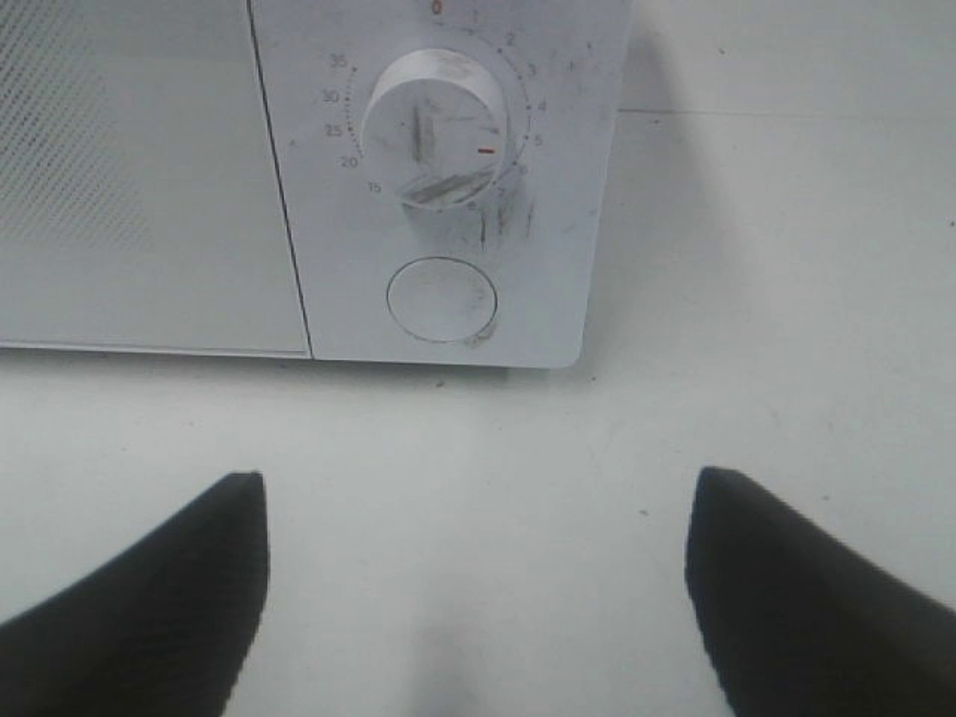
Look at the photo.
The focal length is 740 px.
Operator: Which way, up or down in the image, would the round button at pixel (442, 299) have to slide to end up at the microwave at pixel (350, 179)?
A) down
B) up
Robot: B
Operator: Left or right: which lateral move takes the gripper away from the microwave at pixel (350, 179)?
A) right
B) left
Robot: A
